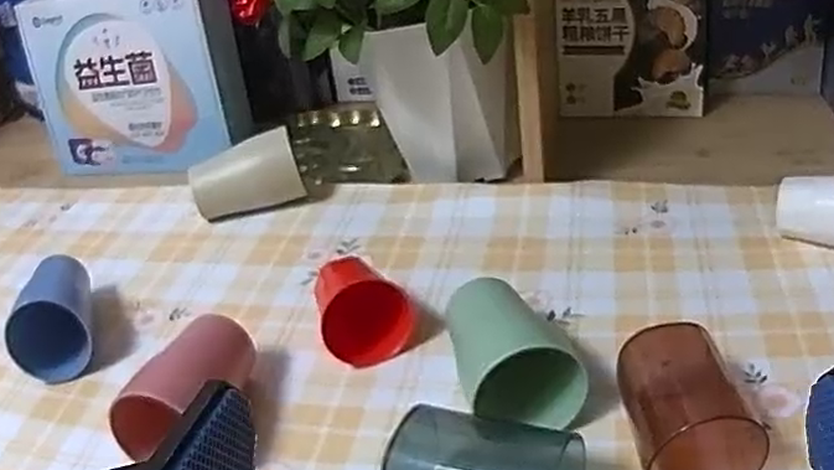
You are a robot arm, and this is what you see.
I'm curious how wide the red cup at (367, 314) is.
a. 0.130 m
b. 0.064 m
b
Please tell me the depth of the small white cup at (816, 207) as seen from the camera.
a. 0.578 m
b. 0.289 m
a
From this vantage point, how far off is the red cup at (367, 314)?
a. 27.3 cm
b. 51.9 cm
b
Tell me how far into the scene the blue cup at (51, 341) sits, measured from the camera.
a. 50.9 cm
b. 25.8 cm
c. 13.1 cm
a
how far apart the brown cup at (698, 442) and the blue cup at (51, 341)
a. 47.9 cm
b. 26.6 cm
a
